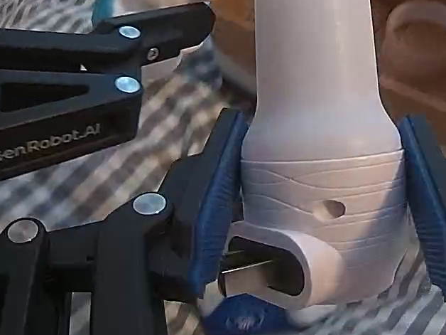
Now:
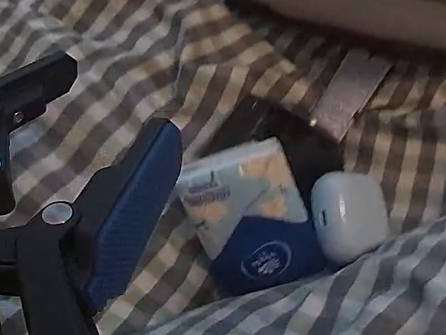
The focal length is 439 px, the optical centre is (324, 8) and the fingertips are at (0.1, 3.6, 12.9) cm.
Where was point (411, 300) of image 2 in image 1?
out of view
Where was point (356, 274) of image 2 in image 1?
out of view
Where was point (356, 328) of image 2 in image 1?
out of view
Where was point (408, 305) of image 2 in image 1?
out of view
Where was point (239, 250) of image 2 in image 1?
[226, 311]
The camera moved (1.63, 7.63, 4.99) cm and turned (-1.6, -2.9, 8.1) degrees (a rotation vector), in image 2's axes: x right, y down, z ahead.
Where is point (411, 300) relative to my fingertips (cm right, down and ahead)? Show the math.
In image 1: out of view, so can't triangulate
Depth by eye ≈ 12.8 cm
Right of the camera ≈ 3.1 cm
Down from the camera ≈ 10.3 cm
Offset = (right, down, depth) − fingertips = (3.1, 10.3, 12.8) − (0.1, 3.6, 12.9) = (3.0, 6.7, -0.1) cm
Between the fingers? no
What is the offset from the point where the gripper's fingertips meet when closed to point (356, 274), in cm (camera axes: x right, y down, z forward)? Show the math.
In image 1: out of view, so can't triangulate
Depth by eye ≈ 15.7 cm
Right of the camera ≈ 1.4 cm
Down from the camera ≈ 10.9 cm
Offset = (right, down, depth) − fingertips = (1.4, 10.9, 15.7) − (0.1, 3.6, 12.9) = (1.3, 7.3, 2.8) cm
Between the fingers? no
